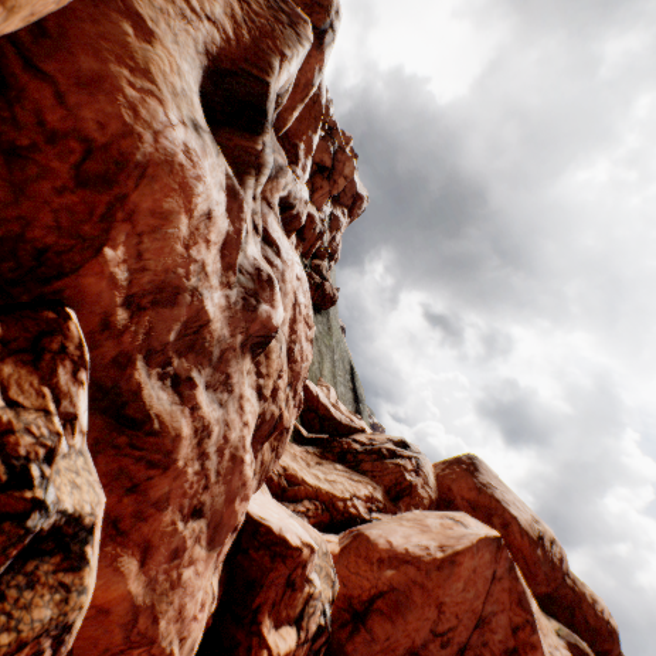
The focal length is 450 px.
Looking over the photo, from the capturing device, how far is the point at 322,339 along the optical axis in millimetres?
64817

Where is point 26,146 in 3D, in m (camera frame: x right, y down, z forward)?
(-1.75, -1.05, 2.57)

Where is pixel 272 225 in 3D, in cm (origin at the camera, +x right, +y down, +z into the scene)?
(-82, -149, 660)

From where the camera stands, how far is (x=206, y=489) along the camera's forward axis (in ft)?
16.8

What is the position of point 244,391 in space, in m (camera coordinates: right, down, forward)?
(-1.04, 0.79, 5.57)

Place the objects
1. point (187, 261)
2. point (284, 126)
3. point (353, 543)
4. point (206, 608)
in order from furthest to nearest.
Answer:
point (353, 543)
point (284, 126)
point (206, 608)
point (187, 261)

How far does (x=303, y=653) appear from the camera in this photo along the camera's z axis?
15.9 m

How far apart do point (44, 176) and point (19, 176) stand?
5.2 inches

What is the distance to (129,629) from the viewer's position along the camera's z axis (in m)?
4.58

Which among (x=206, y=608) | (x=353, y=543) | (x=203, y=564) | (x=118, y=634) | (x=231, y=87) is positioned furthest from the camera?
(x=353, y=543)

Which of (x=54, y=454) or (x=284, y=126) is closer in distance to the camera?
(x=54, y=454)

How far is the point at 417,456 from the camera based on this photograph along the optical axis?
1627 inches

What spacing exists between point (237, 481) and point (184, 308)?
2.73 m

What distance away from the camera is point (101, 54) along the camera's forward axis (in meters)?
2.79

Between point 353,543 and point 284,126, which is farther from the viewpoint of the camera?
point 353,543

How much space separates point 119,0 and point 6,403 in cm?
271

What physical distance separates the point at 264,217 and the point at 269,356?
1965 mm

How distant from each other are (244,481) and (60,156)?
4410 mm

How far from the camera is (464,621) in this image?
85.4ft

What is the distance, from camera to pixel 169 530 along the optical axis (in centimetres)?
470

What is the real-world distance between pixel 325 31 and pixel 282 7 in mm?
2589

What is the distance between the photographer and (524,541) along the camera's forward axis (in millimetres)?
37703

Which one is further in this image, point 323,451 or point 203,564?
point 323,451
